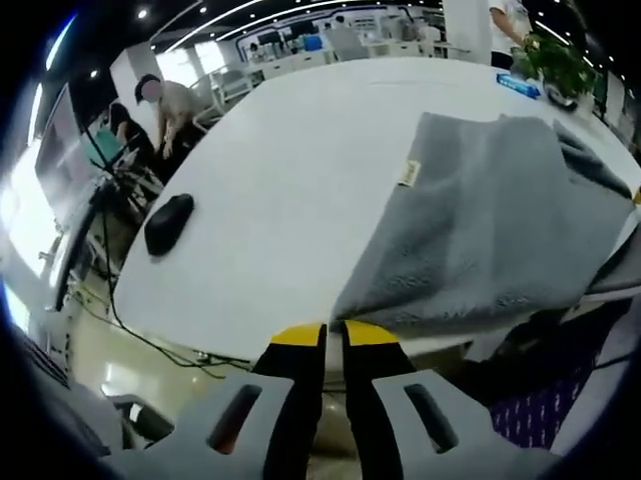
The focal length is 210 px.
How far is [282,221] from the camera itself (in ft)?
0.651

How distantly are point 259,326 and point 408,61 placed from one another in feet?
3.498

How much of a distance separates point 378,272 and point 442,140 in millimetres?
202

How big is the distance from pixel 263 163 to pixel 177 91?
5.830ft

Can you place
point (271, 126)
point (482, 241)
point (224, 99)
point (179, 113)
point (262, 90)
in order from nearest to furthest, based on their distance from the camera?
point (482, 241) → point (271, 126) → point (262, 90) → point (179, 113) → point (224, 99)

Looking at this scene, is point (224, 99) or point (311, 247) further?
point (224, 99)

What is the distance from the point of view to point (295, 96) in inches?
18.84

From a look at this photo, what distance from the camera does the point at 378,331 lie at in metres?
0.092

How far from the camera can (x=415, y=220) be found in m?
0.158

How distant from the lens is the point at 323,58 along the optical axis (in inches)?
74.70

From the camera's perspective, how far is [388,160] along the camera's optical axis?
8.72 inches

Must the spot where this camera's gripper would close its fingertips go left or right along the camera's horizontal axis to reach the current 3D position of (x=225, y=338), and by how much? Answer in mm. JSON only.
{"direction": "left", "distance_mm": 78}

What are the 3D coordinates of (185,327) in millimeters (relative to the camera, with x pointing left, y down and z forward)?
(131, 87, 149)

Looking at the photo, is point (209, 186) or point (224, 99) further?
point (224, 99)

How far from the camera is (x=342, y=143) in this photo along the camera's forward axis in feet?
0.863

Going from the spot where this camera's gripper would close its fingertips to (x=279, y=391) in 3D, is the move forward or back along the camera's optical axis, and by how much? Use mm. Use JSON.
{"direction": "back", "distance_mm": 72}

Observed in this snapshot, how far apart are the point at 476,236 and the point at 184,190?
40.5cm

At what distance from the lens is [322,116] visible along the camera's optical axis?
0.338 metres

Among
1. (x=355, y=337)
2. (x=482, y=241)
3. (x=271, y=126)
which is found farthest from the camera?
(x=271, y=126)

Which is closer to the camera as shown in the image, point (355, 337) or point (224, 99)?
point (355, 337)

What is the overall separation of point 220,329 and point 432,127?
341 mm

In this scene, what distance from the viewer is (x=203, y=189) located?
0.281 meters

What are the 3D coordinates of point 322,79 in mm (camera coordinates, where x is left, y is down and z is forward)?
(21, -513, 573)

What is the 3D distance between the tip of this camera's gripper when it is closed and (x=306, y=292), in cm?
3.0

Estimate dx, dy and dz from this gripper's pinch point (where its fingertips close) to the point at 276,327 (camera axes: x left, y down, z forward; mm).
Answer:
(34, 17, 14)

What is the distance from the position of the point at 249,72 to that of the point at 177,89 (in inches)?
47.48

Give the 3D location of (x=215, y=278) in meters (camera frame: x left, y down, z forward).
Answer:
(0.105, 0.042, 0.175)
